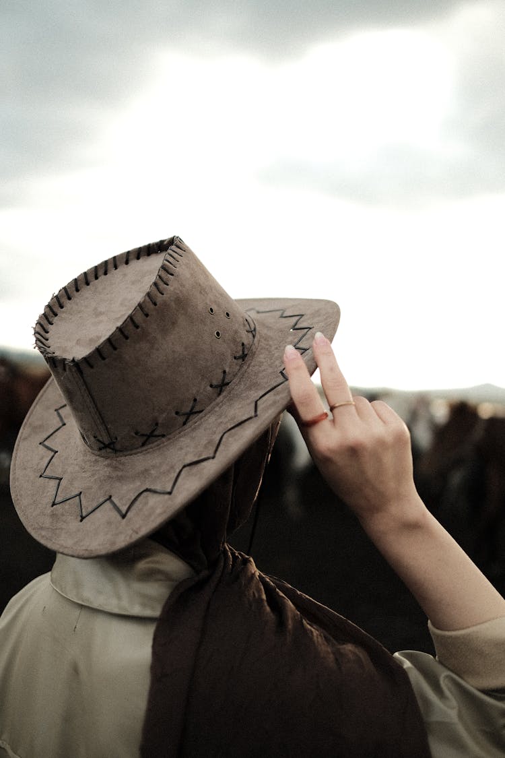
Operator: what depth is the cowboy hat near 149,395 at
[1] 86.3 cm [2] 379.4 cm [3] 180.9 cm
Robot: [1] 86.3 cm
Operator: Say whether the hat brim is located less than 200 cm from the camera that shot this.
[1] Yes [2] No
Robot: [1] Yes
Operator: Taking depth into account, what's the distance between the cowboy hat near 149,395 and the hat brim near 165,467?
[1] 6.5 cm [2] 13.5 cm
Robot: [1] 6.5 cm
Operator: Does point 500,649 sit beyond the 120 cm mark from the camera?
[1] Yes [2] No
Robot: [2] No
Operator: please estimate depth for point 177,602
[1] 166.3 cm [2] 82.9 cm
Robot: [2] 82.9 cm
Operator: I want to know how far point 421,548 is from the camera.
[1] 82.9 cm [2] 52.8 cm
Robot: [1] 82.9 cm
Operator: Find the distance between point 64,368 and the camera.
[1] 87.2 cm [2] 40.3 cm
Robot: [1] 87.2 cm
